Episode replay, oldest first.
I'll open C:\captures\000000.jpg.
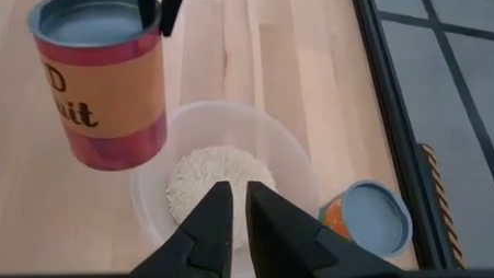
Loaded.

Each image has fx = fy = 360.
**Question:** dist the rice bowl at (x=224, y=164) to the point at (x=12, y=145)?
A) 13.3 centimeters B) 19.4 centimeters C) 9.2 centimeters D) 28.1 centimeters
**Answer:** B) 19.4 centimeters

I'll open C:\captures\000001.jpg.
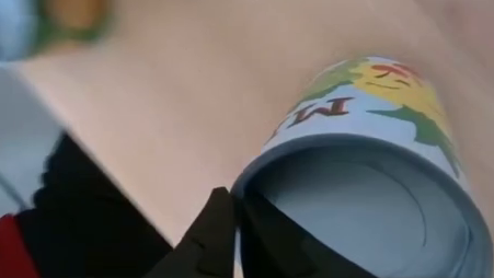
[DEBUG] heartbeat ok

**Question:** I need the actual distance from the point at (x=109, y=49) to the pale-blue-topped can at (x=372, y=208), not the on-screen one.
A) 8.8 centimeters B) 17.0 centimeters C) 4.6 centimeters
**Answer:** B) 17.0 centimeters

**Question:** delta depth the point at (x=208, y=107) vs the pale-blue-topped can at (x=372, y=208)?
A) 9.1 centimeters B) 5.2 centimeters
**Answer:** A) 9.1 centimeters

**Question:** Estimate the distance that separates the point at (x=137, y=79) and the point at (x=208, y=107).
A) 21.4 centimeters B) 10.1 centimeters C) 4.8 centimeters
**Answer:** C) 4.8 centimeters

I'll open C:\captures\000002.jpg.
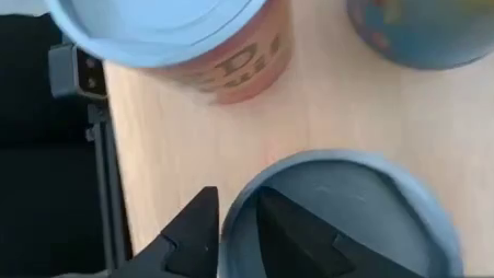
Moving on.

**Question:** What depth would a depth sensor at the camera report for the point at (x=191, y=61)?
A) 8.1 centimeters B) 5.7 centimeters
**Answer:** A) 8.1 centimeters

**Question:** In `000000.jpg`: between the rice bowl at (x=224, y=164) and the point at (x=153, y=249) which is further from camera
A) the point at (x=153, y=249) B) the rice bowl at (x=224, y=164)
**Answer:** B) the rice bowl at (x=224, y=164)

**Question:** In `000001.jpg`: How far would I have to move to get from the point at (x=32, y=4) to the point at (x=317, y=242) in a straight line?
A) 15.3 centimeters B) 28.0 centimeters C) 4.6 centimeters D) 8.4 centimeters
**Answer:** A) 15.3 centimeters

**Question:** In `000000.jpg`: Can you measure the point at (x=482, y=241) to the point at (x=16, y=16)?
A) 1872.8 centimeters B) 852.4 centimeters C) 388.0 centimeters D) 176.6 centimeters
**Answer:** D) 176.6 centimeters

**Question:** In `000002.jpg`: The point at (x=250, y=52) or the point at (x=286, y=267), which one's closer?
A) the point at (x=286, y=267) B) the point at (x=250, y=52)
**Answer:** A) the point at (x=286, y=267)

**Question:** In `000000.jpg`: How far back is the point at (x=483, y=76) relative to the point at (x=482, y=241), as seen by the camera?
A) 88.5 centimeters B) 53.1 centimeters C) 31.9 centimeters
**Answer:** B) 53.1 centimeters

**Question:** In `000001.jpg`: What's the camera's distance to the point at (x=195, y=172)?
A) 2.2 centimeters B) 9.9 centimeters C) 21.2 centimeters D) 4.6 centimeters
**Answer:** C) 21.2 centimeters

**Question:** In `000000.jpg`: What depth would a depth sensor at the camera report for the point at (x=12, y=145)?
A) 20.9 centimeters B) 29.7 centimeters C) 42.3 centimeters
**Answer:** B) 29.7 centimeters

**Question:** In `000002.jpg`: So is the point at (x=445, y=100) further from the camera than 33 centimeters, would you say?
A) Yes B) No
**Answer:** B) No

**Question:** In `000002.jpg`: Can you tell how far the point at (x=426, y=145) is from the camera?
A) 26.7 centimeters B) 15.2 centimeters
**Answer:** B) 15.2 centimeters

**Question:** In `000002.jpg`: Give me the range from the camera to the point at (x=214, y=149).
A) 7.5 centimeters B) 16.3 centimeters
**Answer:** B) 16.3 centimeters

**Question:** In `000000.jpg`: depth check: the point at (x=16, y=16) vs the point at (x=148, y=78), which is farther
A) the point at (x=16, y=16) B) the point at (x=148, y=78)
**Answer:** A) the point at (x=16, y=16)

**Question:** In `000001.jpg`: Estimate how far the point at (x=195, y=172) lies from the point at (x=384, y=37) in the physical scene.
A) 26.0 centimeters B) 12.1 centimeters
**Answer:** B) 12.1 centimeters

